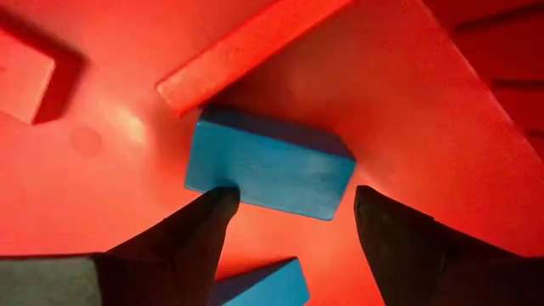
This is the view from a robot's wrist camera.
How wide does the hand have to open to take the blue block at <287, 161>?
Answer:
1.5 inches.
